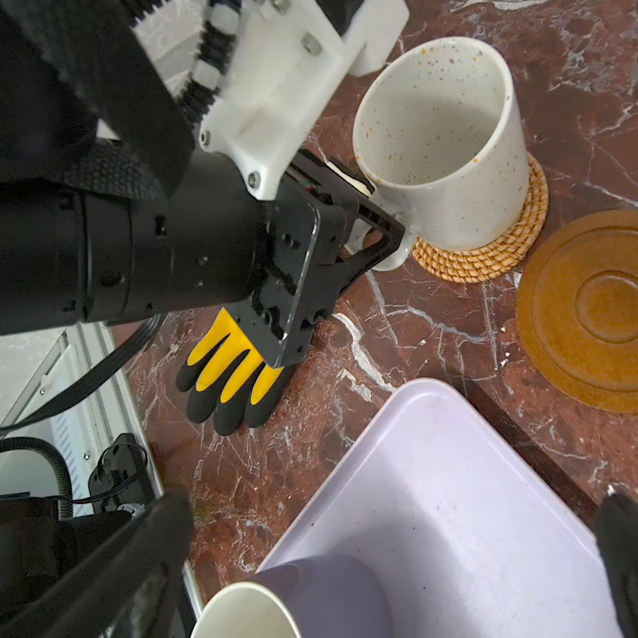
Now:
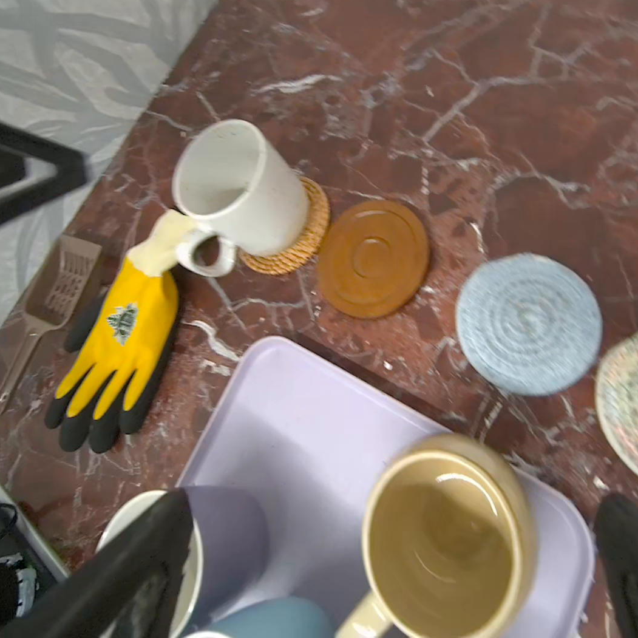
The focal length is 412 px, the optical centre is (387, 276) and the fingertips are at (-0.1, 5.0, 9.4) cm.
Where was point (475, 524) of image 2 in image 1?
out of view
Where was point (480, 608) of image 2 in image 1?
out of view
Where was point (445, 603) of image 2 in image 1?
out of view
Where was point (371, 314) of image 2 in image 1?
[600, 402]
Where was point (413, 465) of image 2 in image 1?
out of view
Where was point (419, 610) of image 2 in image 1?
out of view
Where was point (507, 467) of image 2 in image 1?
out of view
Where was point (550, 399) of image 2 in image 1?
out of view
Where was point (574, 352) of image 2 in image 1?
out of view
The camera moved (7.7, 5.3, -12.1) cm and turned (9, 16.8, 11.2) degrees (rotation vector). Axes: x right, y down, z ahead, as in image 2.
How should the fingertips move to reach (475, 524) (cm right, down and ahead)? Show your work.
Same point in image 1: out of view, so can't triangulate
Depth ~ 28.6 cm
Right of the camera ~ 6.2 cm
Down from the camera ~ 16.1 cm
From the fingertips = (right, down, depth) - fingertips = (6.2, 16.1, 28.6) - (-0.1, 5.0, 9.4) = (6.3, 11.1, 19.2) cm
If I closed now, would that point be between the fingertips? no
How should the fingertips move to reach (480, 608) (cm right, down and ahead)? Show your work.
Same point in image 1: out of view, so can't triangulate
Depth ~ 21.4 cm
Right of the camera ~ 4.9 cm
Down from the camera ~ 16.2 cm
From the fingertips = (right, down, depth) - fingertips = (4.9, 16.2, 21.4) - (-0.1, 5.0, 9.4) = (5.0, 11.2, 12.0) cm
If I closed now, would that point be between the fingertips? no
